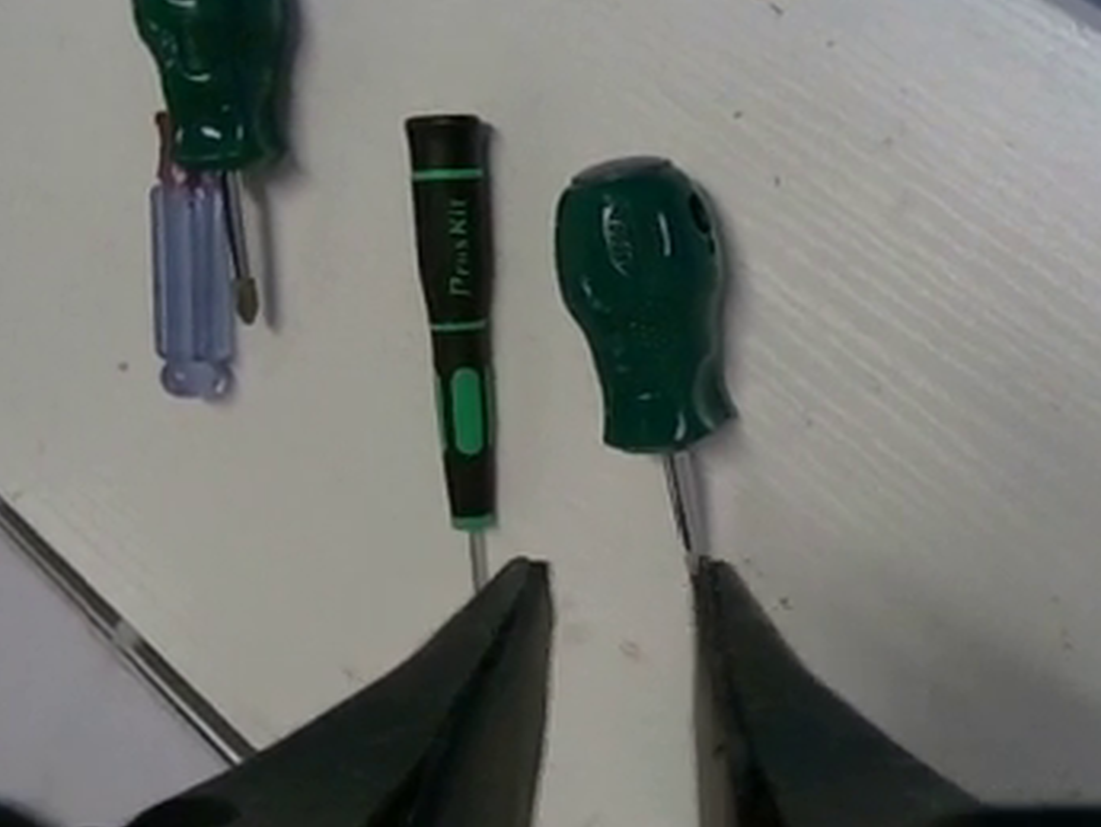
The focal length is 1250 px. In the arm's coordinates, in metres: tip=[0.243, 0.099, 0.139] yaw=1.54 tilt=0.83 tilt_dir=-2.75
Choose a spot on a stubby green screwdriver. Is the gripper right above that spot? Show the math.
Stubby green screwdriver: at (633, 225)
Going straight down, the gripper lands at: (888, 447)
Error right in the image ≈ -0.046 m
Error up in the image ≈ 0.046 m
Image right, in the arm's axes = (cos(yaw), sin(yaw)) = (cos(1.54), sin(1.54)) = (0.031, 1.000)
Image up, in the arm's axes = (-sin(yaw), cos(yaw)) = (-1.000, 0.031)
Move = error right × image right + error up × image up = -0.046 × (0.031, 1.000) + 0.046 × (-1.000, 0.031) = (-0.047, -0.045) m
Goal = tip + move = (0.243, 0.099) + (-0.047, -0.045) = (0.196, 0.054) m
Length of the move = √((-0.047)² + (-0.045)²) = 0.065 m
Lined up (within 0.02 m)? 0.065 ≥ 0.02, so no
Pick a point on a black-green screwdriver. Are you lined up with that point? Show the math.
Black-green screwdriver: at (451, 145)
Going straight down, the gripper lands at: (888, 447)
Error right in the image ≈ -0.099 m
Error up in the image ≈ 0.064 m
Image right, in the arm's axes = (cos(yaw), sin(yaw)) = (cos(1.54), sin(1.54)) = (0.031, 1.000)
Image up, in the arm's axes = (-sin(yaw), cos(yaw)) = (-1.000, 0.031)
Move = error right × image right + error up × image up = -0.099 × (0.031, 1.000) + 0.064 × (-1.000, 0.031) = (-0.067, -0.097) m
Goal = tip + move = (0.243, 0.099) + (-0.067, -0.097) = (0.176, 0.002) m
Length of the move = √((-0.067)² + (-0.097)²) = 0.118 m
Lined up (within 0.02 m)? 0.118 ≥ 0.02, so no
